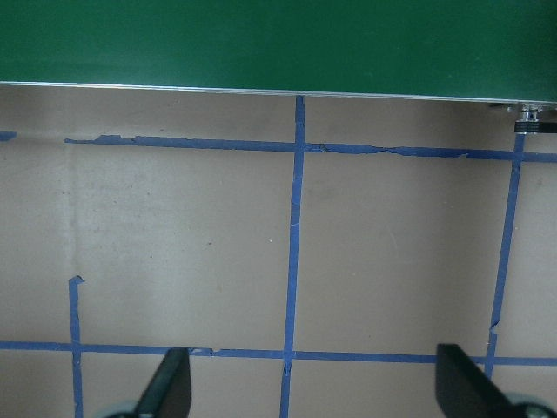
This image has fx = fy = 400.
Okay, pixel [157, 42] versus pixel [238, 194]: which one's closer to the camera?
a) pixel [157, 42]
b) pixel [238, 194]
a)
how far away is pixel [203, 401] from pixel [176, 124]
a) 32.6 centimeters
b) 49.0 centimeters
a)
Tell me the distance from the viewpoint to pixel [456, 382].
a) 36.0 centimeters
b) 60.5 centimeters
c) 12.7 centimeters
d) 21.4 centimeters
c)
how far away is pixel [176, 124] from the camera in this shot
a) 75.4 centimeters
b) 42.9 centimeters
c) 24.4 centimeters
b)
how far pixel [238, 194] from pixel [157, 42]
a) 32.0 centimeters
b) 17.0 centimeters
b)
